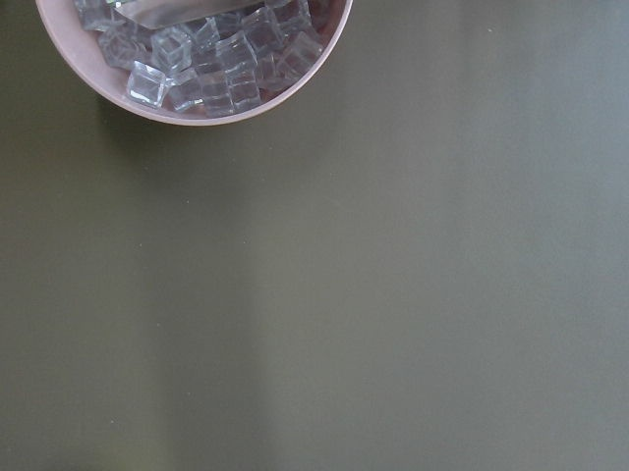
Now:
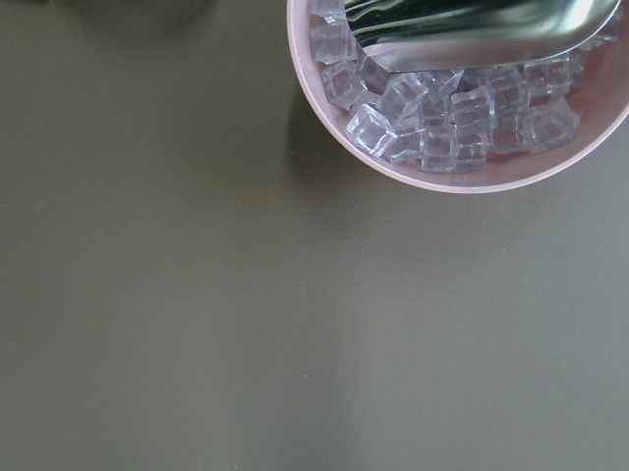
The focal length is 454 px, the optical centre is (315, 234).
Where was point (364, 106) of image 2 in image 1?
[135, 63]
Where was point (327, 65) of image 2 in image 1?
[102, 32]
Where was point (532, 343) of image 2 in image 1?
[350, 256]
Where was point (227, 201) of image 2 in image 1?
[53, 177]
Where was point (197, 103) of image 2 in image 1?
[6, 90]
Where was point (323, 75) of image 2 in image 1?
[103, 42]
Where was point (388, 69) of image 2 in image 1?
[149, 26]
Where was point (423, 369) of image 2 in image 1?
[261, 297]
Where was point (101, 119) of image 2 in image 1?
out of view
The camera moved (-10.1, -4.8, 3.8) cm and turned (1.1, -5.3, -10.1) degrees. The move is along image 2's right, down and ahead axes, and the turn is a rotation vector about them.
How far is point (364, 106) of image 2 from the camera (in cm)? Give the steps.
Same point in image 1: (135, 63)
Lens distortion: small
Corrected for the turn = (135, 63) rotated by (-1.1, 5.3, 10.1) degrees = (213, 53)
Shift in x = 213 - 364 = -151 px
Pixels from centre = 213 - 315 = -102 px
Depth = (focal length × move right - pixels from centre × move ahead) / shift = (454 × (-10.1) - (-102) × 3.8) / (-151) = (-4585.4 - (-387.6)) / (-151) = -4197.8 / (-151) = 27.8 cm
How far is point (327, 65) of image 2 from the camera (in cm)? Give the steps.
Same point in image 1: (102, 32)
Lens distortion: small
Corrected for the turn = (102, 32) rotated by (-1.1, 5.3, 10.1) degrees = (188, 20)
Shift in x = 188 - 327 = -139 px
Pixels from centre = 188 - 315 = -127 px
Depth = (focal length × move right - pixels from centre × move ahead) / shift = (454 × (-10.1) - (-127) × 3.8) / (-139) = (-4585.4 - (-482.6)) / (-139) = -4102.8 / (-139) = 29.5 cm
